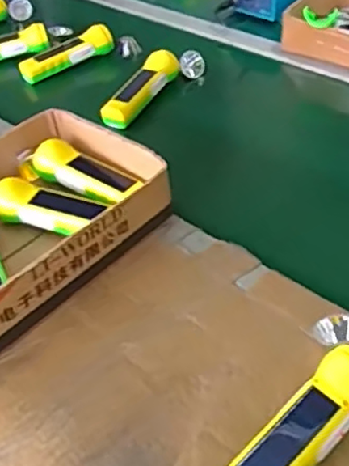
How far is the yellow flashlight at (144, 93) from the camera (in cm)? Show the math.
Opposite edges: (174, 54), (105, 125)
Physical size ~ 15.2 cm
Size in the image = sqrt((174 - 105)**2 + (125 - 54)**2) = 99 px
Focal length ~ 630 px
Distance from the camera = focal length * physical size / size in the image = 630 * 15.2 / 99 = 96.7 cm
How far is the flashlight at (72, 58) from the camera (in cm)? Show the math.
Opposite edges: (22, 77), (112, 33)
Physical size ~ 17.3 cm
Size in the image = sqrt((112 - 22)**2 + (77 - 33)**2) = 100 px
Distance from the camera = focal length * physical size / size in the image = 630 * 17.3 / 100 = 109.0 cm
